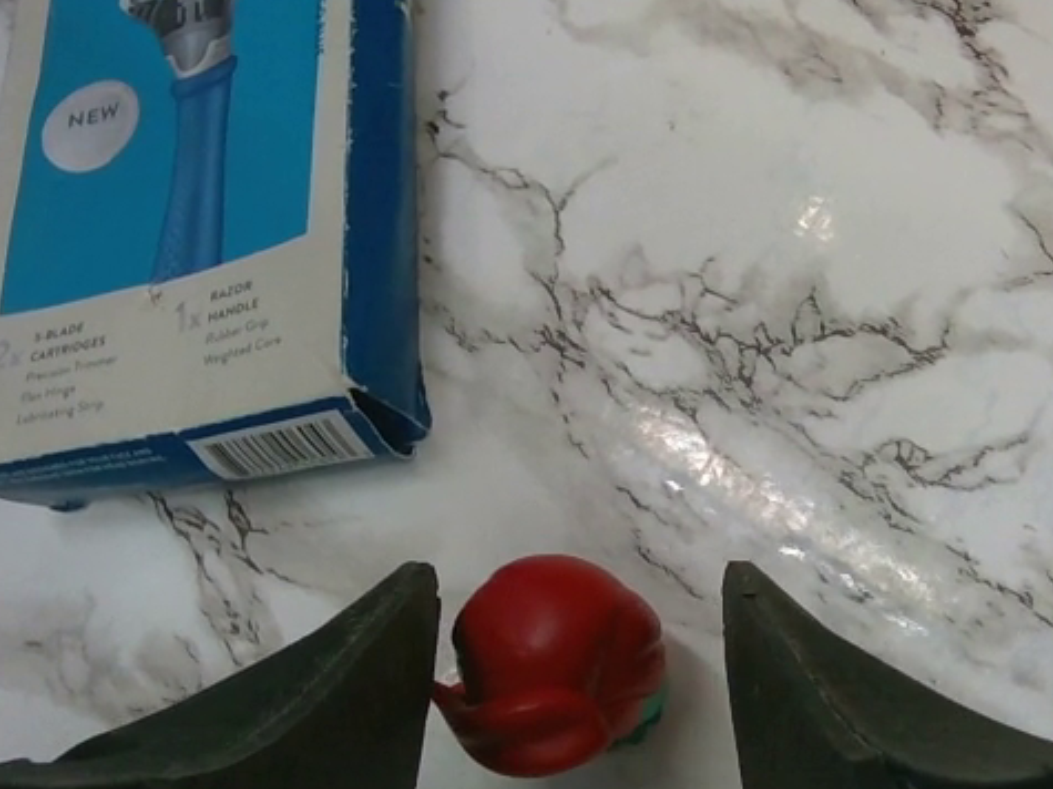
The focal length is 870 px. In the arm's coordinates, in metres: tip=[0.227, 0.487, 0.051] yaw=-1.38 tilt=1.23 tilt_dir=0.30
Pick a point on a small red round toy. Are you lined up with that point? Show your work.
Small red round toy: pixel (553, 663)
Spot straight below the gripper: (578, 587)
Offset right in the picture: about 0.002 m
Offset up in the picture: about -0.015 m
Picture right, in the arm's axes = (cos(yaw), sin(yaw)) = (cos(-1.38), sin(-1.38)) = (0.190, -0.982)
Picture up, in the arm's axes = (-sin(yaw), cos(yaw)) = (0.982, 0.190)
Move = offset right * picture right + offset up * picture up = 0.002 * (0.190, -0.982) + (-0.015) * (0.982, 0.190) = (-0.014, -0.005) m
Target = tip + move = (0.227, 0.487) + (-0.014, -0.005) = (0.213, 0.482) m
Length of the move = sqrt((-0.014)^2 + (-0.005)^2) = 0.015 m
Lined up (within 0.02 m)? 0.015 < 0.02, so yes
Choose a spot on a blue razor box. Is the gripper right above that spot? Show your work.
Blue razor box: pixel (189, 202)
Spot straight below the gripper: (578, 587)
Offset right in the picture: about -0.100 m
Offset up in the picture: about 0.102 m
Picture right, in the arm's axes = (cos(yaw), sin(yaw)) = (cos(-1.38), sin(-1.38)) = (0.190, -0.982)
Picture up, in the arm's axes = (-sin(yaw), cos(yaw)) = (0.982, 0.190)
Move = offset right * picture right + offset up * picture up = -0.100 * (0.190, -0.982) + 0.102 * (0.982, 0.190) = (0.081, 0.118) m
Target = tip + move = (0.227, 0.487) + (0.081, 0.118) = (0.308, 0.605) m
Length of the move = sqrt(0.081^2 + 0.118^2) = 0.143 m
Lined up (within 0.02 m)? 0.143 >= 0.02, so no
